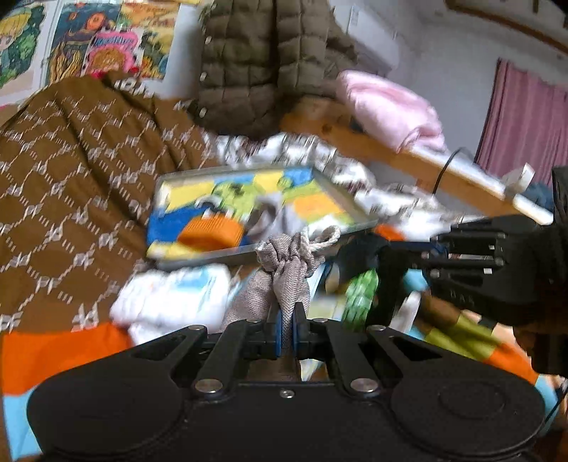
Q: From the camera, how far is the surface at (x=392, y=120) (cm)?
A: I'd say 55.8 cm.
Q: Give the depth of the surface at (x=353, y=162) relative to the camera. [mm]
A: Depth: 634 mm.
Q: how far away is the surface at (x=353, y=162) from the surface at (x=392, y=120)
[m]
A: Close to 0.148 m.
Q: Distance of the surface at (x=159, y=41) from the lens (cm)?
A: About 75.4 cm from the camera.
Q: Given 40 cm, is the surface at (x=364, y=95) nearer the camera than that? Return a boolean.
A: false
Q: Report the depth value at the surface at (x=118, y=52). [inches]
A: That's 25.9 in.
